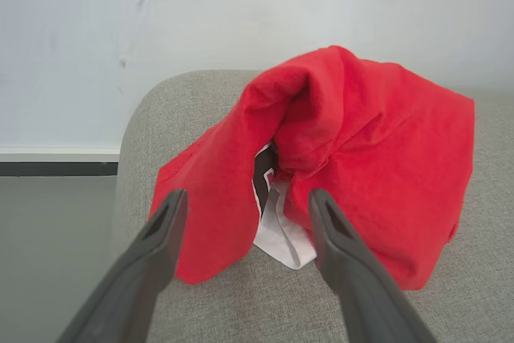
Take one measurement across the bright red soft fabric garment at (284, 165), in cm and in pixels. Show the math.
Real size ~ 19.9 cm
Edge pixels: (169, 162), (471, 170)
Size in the image = sqrt((471 - 169)**2 + (170 - 162)**2) = 302 px
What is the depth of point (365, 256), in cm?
7.8
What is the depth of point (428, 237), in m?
0.161
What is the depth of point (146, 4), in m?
0.386
